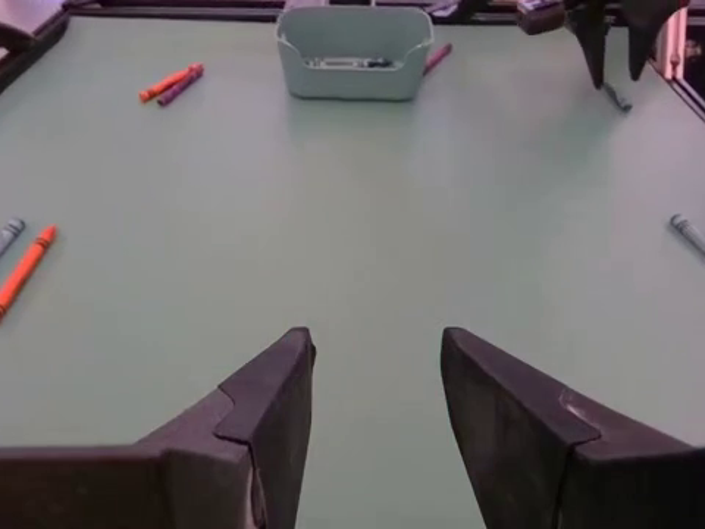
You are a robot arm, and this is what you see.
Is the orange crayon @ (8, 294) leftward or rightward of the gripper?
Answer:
left
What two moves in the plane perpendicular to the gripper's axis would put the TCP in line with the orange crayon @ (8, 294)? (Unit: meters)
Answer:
left: 0.211 / down: 0.058
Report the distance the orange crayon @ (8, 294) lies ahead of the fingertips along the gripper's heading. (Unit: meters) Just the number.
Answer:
0.170
